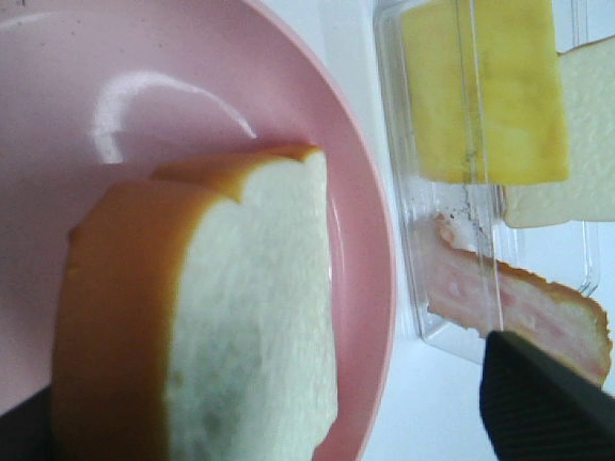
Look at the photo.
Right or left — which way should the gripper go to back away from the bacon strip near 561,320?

Left

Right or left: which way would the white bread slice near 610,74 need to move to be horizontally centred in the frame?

Left

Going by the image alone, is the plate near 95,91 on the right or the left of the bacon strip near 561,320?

Left

